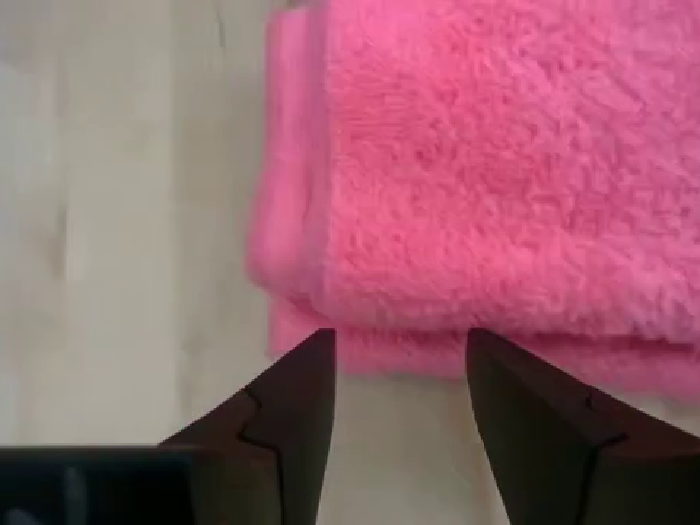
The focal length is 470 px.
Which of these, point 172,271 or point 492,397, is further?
point 172,271

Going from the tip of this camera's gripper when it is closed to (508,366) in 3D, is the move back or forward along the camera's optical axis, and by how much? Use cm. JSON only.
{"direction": "back", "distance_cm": 2.6}

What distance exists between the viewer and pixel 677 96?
0.108 metres

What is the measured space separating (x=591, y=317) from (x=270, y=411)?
0.075 m

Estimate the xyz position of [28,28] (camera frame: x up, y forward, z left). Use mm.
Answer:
(98, 202, 135)

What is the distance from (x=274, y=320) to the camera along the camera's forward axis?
0.141 metres

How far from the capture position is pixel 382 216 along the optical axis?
0.116m

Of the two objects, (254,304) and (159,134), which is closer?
(254,304)

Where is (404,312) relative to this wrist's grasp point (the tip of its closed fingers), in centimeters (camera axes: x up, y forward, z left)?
(0.7, 0.4, 0.1)

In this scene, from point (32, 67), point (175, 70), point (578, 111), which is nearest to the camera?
point (578, 111)

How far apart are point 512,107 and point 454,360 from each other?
0.064 metres

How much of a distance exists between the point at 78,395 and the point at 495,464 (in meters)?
0.143

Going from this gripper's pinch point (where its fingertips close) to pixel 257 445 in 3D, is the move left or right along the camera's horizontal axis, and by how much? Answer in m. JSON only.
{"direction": "left", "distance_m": 0.026}

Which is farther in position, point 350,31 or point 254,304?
point 254,304

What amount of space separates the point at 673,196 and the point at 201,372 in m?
0.139

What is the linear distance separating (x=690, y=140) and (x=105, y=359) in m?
0.183

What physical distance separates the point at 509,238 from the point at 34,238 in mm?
173

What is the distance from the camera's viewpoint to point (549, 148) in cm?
11.1

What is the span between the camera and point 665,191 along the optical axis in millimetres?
105

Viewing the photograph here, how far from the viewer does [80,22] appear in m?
0.194

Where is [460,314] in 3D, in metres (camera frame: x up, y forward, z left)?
(-0.012, 0.109, -0.026)

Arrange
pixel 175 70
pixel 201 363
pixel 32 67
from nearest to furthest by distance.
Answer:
pixel 201 363
pixel 175 70
pixel 32 67

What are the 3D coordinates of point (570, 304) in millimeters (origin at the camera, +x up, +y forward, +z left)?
(-9, 102, -49)

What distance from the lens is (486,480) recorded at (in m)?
0.123

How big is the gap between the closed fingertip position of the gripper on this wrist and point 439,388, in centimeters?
2.9

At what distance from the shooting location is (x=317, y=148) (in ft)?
0.418

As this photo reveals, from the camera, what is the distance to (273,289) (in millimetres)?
130
